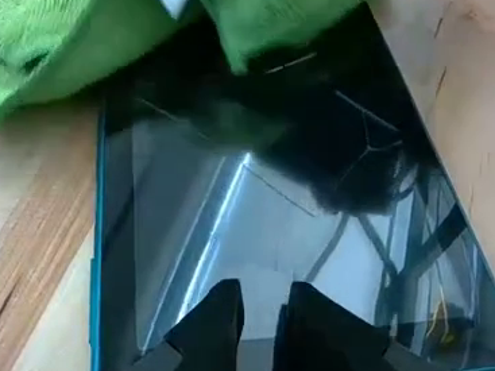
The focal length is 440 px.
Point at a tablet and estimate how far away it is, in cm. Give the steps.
Pixel: (275, 182)
Edges: (96, 232), (455, 196)
Span in the image = sqrt((455 - 96)**2 + (232 - 196)**2) = 361 px
Actual span ~ 10.3 cm
Distance = focal length * actual span / span in the image = 440 * 10.3 / 361 = 12.6 cm
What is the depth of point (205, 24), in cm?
15.9
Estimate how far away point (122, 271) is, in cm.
11.1
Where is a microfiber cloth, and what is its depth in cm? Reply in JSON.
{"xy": [53, 33], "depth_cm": 13.5}
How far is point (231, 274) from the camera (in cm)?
11.1
